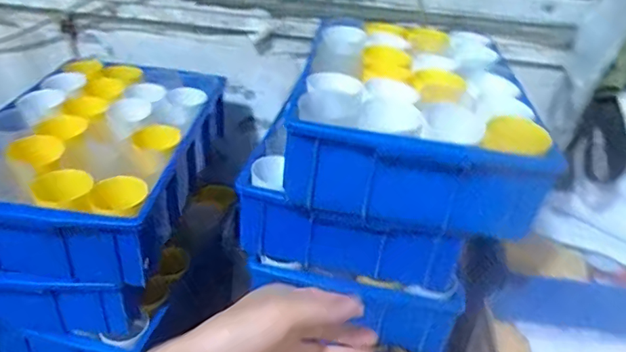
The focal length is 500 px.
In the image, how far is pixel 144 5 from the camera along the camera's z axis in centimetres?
91.5

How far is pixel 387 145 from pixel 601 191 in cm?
48.2

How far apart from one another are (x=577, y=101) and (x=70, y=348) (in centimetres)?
75.9

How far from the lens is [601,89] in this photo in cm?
66.4

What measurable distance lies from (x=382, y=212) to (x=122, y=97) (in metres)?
0.451

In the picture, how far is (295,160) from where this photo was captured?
0.523 meters

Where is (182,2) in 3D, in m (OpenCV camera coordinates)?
(-0.240, -0.320, 0.926)

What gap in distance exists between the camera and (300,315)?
328 millimetres

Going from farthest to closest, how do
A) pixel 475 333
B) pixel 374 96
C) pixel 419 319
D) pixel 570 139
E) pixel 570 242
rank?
1. pixel 475 333
2. pixel 570 242
3. pixel 570 139
4. pixel 419 319
5. pixel 374 96

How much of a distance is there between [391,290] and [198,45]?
1.943 feet

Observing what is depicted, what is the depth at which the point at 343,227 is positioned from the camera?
562mm

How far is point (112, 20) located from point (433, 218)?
27.82 inches

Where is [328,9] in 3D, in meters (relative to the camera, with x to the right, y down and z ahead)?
(0.027, -0.282, 0.850)

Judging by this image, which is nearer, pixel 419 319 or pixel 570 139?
pixel 419 319

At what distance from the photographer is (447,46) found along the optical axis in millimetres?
763

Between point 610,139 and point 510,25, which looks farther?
point 510,25

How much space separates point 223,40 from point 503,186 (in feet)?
1.990

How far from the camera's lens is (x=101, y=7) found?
91.6cm

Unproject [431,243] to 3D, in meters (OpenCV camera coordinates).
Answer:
(0.133, 0.075, 0.562)

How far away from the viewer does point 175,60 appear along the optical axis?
0.988 m

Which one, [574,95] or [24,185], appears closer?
[24,185]

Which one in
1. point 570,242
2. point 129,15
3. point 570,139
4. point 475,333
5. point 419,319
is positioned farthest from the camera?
point 475,333

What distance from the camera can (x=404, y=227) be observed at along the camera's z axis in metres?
0.550
